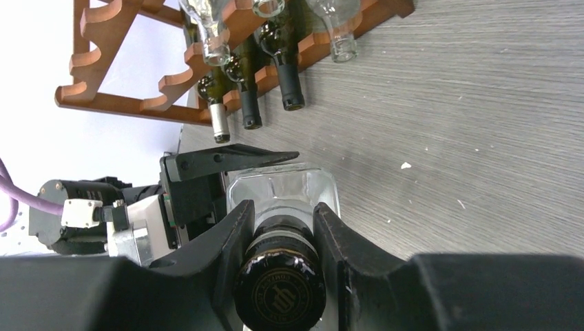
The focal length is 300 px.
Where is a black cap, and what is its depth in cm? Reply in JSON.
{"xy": [293, 98], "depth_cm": 39.6}
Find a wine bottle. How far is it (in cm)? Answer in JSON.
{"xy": [242, 67], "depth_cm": 46.5}
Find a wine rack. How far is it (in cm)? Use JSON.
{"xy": [102, 23], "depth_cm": 28.8}
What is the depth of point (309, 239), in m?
0.113
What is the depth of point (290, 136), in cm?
45.1
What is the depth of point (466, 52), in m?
0.273
